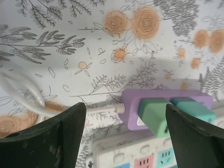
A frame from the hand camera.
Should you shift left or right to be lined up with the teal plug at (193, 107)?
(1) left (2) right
(2) right
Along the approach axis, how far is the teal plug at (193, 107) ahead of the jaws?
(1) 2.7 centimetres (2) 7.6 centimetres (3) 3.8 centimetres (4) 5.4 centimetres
(1) 2.7 centimetres
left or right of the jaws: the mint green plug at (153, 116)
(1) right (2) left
(1) right
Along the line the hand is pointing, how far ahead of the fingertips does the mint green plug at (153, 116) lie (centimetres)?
0.5 centimetres
